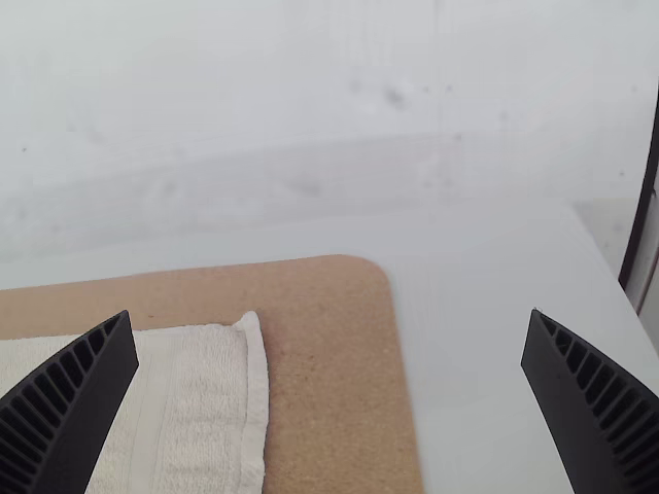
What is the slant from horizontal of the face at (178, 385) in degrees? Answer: 4
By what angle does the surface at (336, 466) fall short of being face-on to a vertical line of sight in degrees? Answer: 1
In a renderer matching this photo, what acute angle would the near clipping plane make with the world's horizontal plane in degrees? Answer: 52
